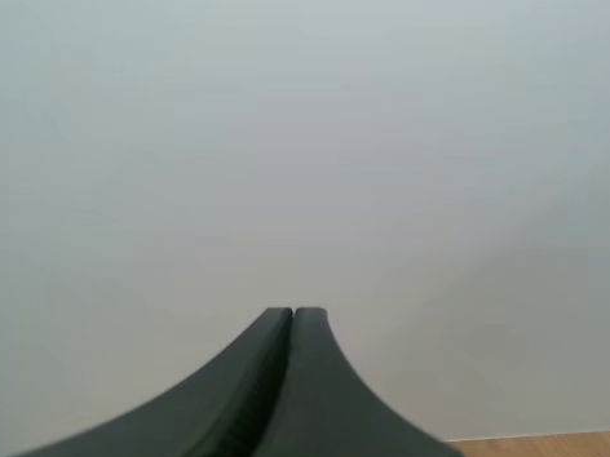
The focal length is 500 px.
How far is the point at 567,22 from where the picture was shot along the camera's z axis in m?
0.466

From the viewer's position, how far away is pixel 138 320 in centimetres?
57.1

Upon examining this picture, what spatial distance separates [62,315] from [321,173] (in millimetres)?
321

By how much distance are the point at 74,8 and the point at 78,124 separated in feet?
0.356

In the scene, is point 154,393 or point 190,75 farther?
point 154,393

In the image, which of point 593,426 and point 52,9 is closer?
point 52,9

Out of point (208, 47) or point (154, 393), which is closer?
point (208, 47)

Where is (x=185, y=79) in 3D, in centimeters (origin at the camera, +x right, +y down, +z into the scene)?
(-11.5, -14.5, 49.1)

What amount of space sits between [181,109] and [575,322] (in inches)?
19.45

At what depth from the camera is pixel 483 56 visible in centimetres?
47.7

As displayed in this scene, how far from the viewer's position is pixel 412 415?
60.0 centimetres

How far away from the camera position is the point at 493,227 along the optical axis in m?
0.529

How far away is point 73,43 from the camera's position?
484 millimetres

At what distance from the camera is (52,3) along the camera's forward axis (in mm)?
475

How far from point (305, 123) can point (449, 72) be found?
15.2cm

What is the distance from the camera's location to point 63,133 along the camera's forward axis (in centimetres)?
51.1

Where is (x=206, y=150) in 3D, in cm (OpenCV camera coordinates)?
(-9.8, -7.9, 51.2)

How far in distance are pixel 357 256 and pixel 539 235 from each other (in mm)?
202

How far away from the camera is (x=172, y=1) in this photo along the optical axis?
47.0cm

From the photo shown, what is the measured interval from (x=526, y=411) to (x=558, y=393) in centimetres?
4.5

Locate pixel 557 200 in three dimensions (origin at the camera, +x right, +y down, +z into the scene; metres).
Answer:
(0.273, -0.030, 0.519)
